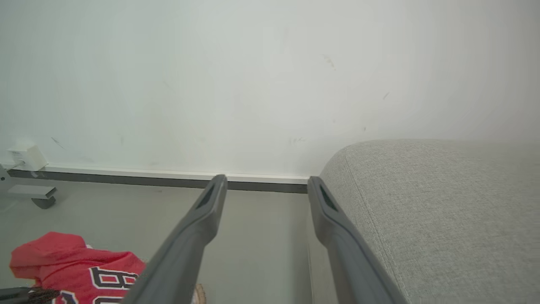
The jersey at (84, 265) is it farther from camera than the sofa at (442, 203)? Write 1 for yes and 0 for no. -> 1
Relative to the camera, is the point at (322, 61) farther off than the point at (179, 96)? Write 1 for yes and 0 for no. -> 0
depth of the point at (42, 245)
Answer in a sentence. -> The point at (42, 245) sits about 25.0cm away.
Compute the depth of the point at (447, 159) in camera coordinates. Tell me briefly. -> About 27.6cm.
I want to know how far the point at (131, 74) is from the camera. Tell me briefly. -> Looks like 55.4cm.
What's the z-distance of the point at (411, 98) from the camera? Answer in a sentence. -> The camera is 52.8cm from the point at (411, 98).
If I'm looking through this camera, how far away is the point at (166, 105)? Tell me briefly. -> 59.7cm.
